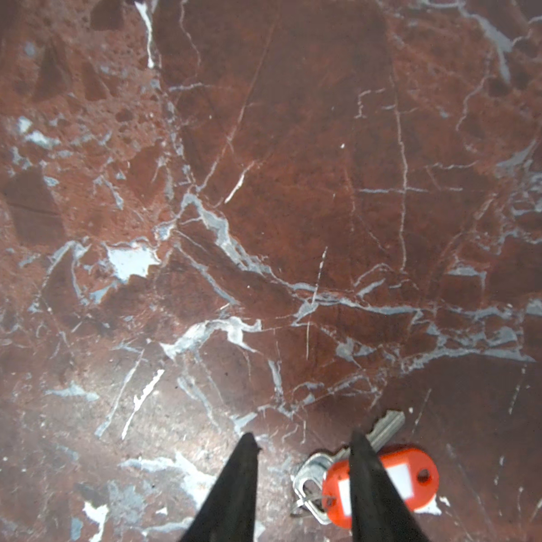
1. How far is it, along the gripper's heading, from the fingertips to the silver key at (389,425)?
~26 millimetres
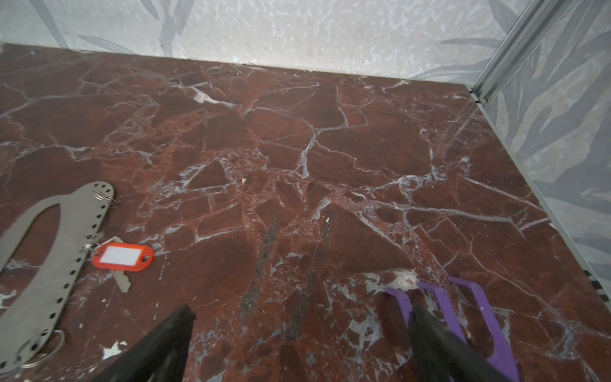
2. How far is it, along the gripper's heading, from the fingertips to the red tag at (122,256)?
~86 millimetres
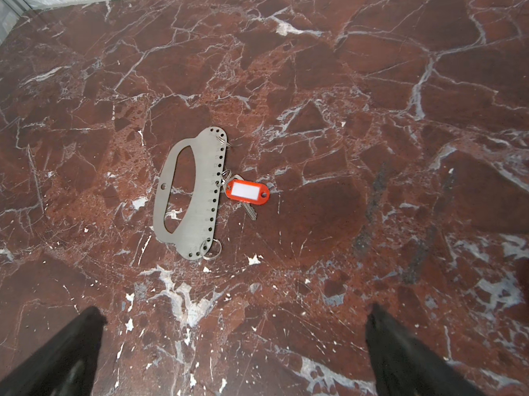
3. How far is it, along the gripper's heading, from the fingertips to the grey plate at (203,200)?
~190 millimetres
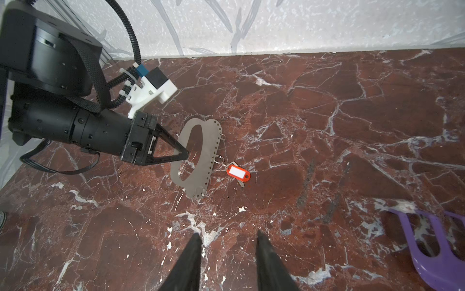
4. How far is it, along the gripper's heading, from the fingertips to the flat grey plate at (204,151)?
~258 millimetres
